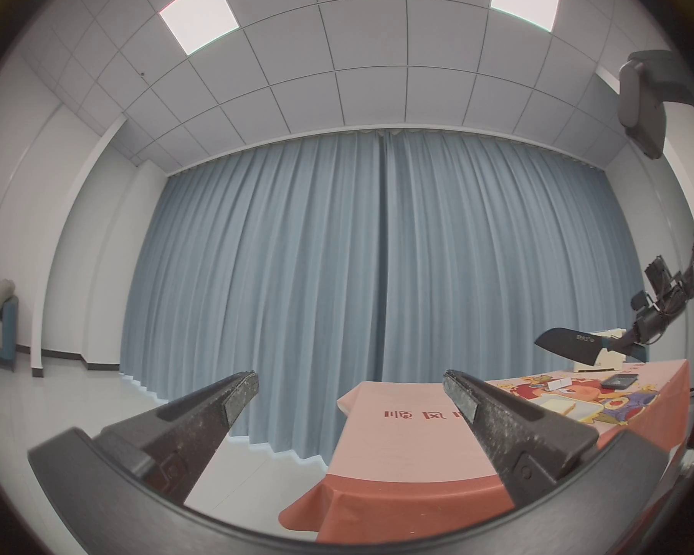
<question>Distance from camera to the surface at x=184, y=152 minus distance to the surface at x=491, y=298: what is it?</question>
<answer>72 cm</answer>
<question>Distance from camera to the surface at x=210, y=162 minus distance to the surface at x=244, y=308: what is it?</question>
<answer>65 cm</answer>
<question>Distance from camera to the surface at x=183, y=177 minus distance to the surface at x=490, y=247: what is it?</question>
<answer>87 cm</answer>
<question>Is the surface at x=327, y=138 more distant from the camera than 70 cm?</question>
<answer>yes</answer>
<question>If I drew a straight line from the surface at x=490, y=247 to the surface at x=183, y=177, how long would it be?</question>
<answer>366 cm</answer>
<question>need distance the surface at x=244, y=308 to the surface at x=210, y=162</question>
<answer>213 cm</answer>
